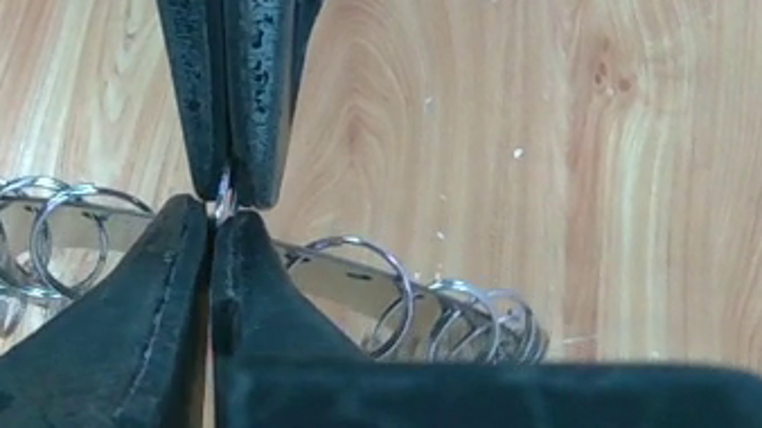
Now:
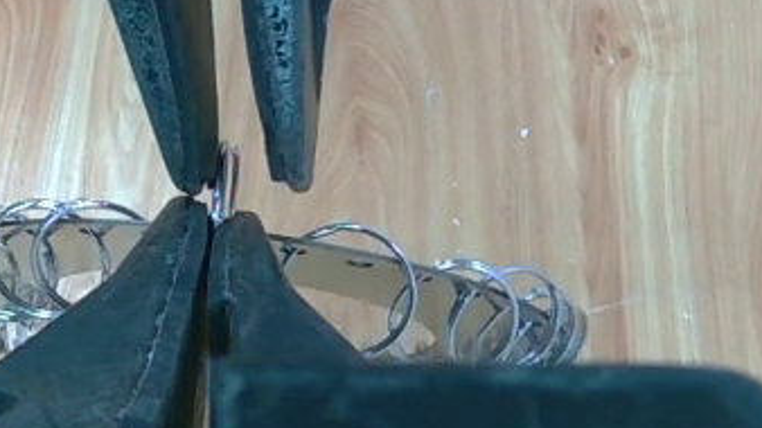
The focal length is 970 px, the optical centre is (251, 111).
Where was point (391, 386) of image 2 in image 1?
on the gripper
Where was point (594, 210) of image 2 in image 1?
[578, 240]
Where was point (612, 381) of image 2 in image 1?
on the gripper
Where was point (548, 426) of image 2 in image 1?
on the gripper
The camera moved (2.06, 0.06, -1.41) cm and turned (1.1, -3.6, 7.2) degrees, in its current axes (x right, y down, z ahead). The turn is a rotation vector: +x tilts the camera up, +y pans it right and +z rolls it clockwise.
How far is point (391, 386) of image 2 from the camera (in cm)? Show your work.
Match in image 1: it moves with the camera, so can't triangulate
Estimated depth ≈ 3.4 cm
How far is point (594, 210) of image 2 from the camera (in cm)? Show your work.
Match in image 1: (578, 240)
Lens distortion: small
Corrected for the turn = (578, 240) rotated by (-1.1, 3.6, -7.2) degrees = (663, 215)
Shift in x = 663 − 594 = 69 px
Pixels from centre = 663 − 251 = 412 px
Depth = (focal length × move right − pixels from centre × move ahead) / shift = (970 × 2.06 − 412 × (-1.41)) / 69 = (1998.2 − (-580.92)) / 69 = 2579.12 / 69 = 37.4 cm
